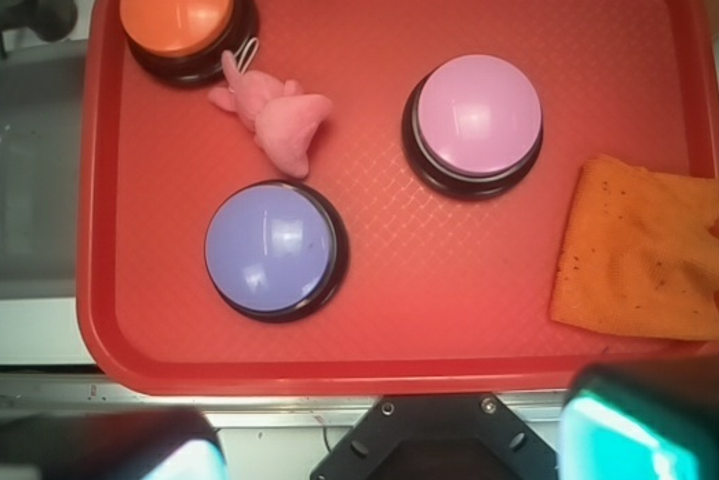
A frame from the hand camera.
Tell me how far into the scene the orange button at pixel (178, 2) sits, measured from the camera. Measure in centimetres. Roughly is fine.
Roughly 26 centimetres

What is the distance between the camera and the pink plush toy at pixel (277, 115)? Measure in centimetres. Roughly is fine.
Roughly 26 centimetres

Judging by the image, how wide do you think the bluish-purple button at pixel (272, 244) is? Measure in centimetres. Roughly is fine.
Roughly 8 centimetres

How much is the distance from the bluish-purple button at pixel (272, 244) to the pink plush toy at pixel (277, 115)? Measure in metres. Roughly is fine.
Roughly 0.07 metres

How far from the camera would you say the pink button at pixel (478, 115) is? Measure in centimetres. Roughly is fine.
Roughly 26 centimetres

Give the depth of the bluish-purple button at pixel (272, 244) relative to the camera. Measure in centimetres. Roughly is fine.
Roughly 26 centimetres

